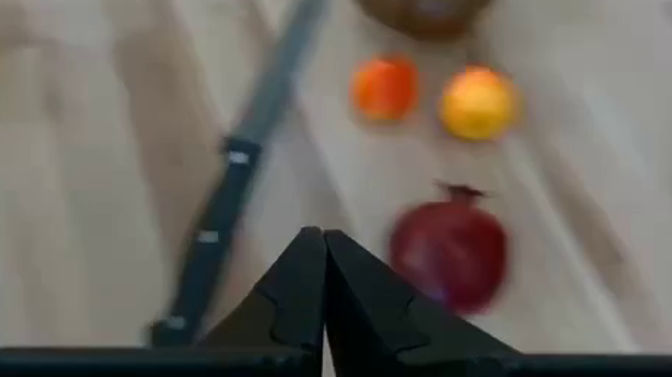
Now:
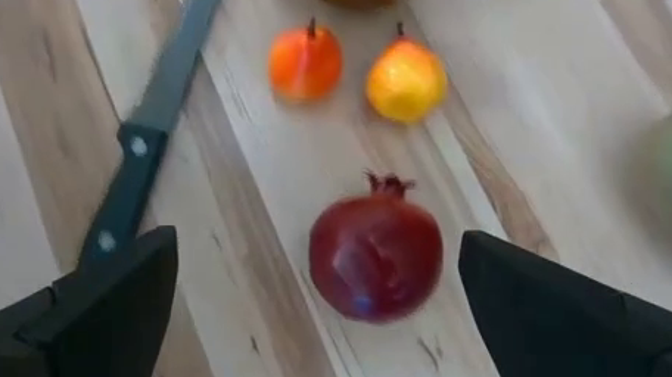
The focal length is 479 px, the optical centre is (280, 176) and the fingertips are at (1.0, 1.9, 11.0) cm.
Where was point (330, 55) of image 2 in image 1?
[407, 81]
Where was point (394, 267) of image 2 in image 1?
[465, 265]
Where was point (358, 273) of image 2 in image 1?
[433, 269]
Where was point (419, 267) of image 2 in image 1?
[488, 266]
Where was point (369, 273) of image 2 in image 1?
[442, 269]
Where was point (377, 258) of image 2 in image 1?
[449, 257]
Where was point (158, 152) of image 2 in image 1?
[252, 163]
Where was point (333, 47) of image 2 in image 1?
[410, 74]
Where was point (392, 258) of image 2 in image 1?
[463, 257]
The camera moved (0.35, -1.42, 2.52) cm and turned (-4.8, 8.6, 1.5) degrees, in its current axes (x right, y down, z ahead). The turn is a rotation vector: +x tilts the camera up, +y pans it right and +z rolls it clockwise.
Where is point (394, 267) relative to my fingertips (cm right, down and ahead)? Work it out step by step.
Same point in image 1: (465, 265)
Lens distortion: small
Corrected for the turn = (465, 265) rotated by (4.8, -8.6, -1.5) degrees = (386, 217)
Shift in y = 217 - 267 = -50 px
Pixels from centre = 217 - 176 = 41 px
Depth = (focal length × move down - pixels from centre × move ahead) / shift = (479 × (-1.42) - 41 × 2.52) / (-50) = (-680.18 - 103.32) / (-50) = -783.5 / (-50) = 15.7 cm
Right of the camera = (x - centre x) × depth / focal length = (394 - 280) × 15.7 / 479 = 3.7 cm
Down from the camera = (y - centre y) × depth / focal length = (267 - 176) × 15.7 / 479 = 3.0 cm
Offset = (right, down, depth) - fingertips = (3.7, 3.0, 15.7) - (1.0, 1.9, 11.0) = (2.7, 1.1, 4.7) cm
Is that point where the fingertips would close? no
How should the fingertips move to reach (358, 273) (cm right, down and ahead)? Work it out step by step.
Same point in image 1: (433, 269)
Lens distortion: small
Corrected for the turn = (433, 269) rotated by (4.8, -8.6, -1.5) degrees = (357, 222)
Shift in y = 222 - 273 = -51 px
Pixels from centre = 222 - 176 = 46 px
Depth = (focal length × move down - pixels from centre × move ahead) / shift = (479 × (-1.42) - 46 × 2.52) / (-51) = (-680.18 - 115.92) / (-51) = -796.1 / (-51) = 15.6 cm
Right of the camera = (x - centre x) × depth / focal length = (358 - 280) × 15.6 / 479 = 2.5 cm
Down from the camera = (y - centre y) × depth / focal length = (273 - 176) × 15.6 / 479 = 3.2 cm
Offset = (right, down, depth) - fingertips = (2.5, 3.2, 15.6) - (1.0, 1.9, 11.0) = (1.5, 1.3, 4.6) cm
Is that point where the fingertips would close? no
